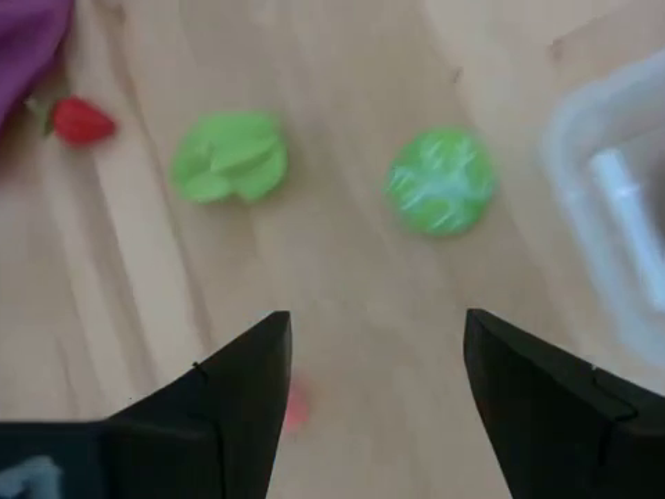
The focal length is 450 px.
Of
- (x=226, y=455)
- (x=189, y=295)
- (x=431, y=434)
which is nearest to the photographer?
(x=226, y=455)

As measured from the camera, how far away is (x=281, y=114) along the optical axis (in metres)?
0.269

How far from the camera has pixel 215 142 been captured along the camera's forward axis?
9.05 inches

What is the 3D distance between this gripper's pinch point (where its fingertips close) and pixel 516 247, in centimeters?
14.5

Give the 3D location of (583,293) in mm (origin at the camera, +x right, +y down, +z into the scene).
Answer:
(122, 21, 217)

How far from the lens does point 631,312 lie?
16.6 centimetres

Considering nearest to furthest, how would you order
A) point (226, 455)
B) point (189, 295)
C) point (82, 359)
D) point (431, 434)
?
point (226, 455)
point (431, 434)
point (189, 295)
point (82, 359)

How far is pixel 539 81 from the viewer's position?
22.8 cm

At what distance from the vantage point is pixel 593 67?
0.724ft

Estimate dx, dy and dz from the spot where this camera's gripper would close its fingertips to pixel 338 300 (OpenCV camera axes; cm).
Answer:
(-0.7, 0.9, 14.4)

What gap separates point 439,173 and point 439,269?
0.059 metres

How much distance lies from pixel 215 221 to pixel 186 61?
10.7 cm

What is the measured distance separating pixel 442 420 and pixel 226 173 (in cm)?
17.0

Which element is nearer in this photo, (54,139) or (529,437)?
(529,437)

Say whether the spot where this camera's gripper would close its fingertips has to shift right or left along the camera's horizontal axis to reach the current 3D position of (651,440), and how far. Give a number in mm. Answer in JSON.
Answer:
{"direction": "right", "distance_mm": 25}

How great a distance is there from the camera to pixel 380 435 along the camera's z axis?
0.793ft

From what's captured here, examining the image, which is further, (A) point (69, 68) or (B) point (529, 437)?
(A) point (69, 68)

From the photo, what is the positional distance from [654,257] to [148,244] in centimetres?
28.3

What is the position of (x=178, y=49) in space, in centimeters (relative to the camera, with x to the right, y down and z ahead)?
(-10.1, -13.1, 29.3)

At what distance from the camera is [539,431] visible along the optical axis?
0.237 feet

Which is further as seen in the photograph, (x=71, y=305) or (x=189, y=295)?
(x=71, y=305)

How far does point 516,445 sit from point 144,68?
31.2 centimetres

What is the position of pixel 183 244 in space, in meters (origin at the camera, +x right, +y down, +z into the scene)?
(-0.094, -0.003, 0.284)

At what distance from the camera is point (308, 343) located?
25.7cm

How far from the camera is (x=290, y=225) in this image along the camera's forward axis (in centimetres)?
26.4

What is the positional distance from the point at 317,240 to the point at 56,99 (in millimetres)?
224

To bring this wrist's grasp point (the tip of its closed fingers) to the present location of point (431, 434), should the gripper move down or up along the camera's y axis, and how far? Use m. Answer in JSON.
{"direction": "down", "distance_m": 0.078}
